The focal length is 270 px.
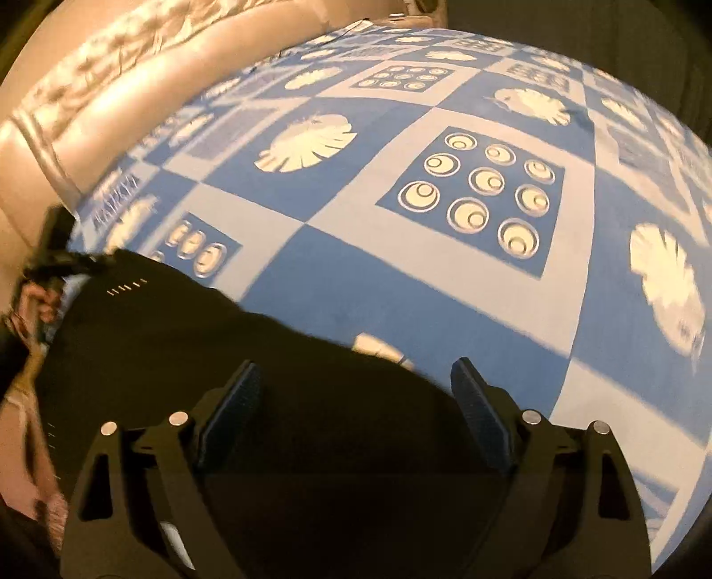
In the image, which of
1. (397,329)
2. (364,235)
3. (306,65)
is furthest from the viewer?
(306,65)

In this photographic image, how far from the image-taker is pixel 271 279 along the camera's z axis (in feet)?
0.687

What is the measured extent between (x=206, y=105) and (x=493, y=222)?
86.6cm

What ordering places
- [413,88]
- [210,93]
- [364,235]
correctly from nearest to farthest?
[364,235] → [413,88] → [210,93]

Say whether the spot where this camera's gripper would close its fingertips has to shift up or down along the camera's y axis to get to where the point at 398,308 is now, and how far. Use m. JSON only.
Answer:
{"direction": "up", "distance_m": 0.024}

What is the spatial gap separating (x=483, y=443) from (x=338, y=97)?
484 mm

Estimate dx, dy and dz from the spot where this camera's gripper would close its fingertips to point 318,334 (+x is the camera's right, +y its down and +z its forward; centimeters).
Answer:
(-2.6, -0.7, 5.0)

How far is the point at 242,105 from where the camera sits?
487 millimetres

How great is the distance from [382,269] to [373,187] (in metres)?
0.091

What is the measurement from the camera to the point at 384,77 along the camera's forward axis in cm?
40.0

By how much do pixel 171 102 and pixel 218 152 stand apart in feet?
2.130

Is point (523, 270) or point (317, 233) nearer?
point (523, 270)

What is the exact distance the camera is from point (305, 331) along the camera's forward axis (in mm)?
182

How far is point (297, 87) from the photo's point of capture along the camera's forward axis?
18.27 inches

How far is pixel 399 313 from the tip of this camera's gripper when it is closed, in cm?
5.7

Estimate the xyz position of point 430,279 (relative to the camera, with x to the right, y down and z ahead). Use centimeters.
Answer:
(5.1, -0.7, 18.3)

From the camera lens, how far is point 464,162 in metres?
0.237

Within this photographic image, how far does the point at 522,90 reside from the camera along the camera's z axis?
0.319 metres

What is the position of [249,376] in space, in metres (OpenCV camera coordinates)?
(-0.048, 0.039, 0.112)

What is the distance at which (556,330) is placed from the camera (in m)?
0.145

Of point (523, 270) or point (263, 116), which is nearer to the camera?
point (523, 270)

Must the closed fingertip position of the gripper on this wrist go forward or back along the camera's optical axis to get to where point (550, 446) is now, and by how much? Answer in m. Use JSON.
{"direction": "back", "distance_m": 0.074}

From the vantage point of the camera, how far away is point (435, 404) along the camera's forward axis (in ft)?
0.453

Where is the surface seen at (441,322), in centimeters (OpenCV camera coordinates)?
(5.3, 2.1, 16.7)

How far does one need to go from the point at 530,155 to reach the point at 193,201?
41.5 cm

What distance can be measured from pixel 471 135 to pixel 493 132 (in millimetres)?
33

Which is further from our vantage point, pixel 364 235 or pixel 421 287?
pixel 364 235
